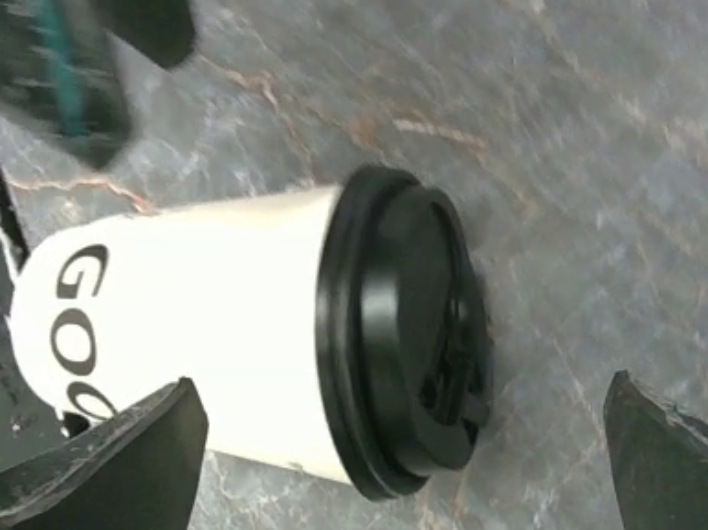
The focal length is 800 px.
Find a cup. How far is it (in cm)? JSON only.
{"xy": [298, 298], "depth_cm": 18.8}
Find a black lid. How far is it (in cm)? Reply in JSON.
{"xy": [400, 305], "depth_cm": 18.9}
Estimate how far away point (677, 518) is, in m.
0.108
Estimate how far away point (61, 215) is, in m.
0.306
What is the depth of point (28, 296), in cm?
22.7
